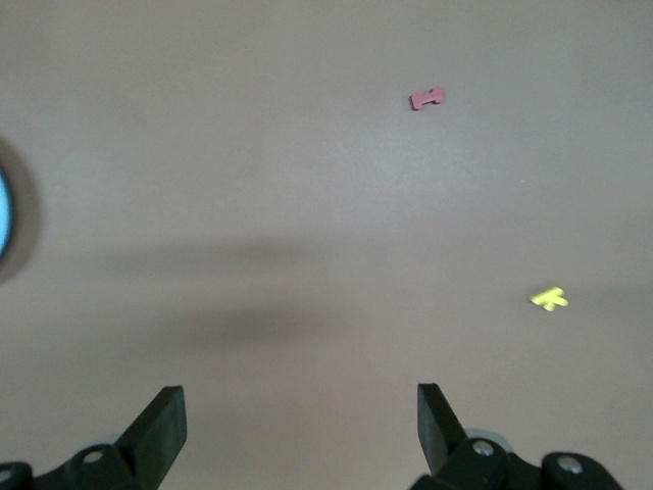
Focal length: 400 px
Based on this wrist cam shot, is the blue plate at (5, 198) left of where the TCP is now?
yes

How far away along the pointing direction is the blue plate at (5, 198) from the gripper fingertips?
Estimated 27.3 cm.

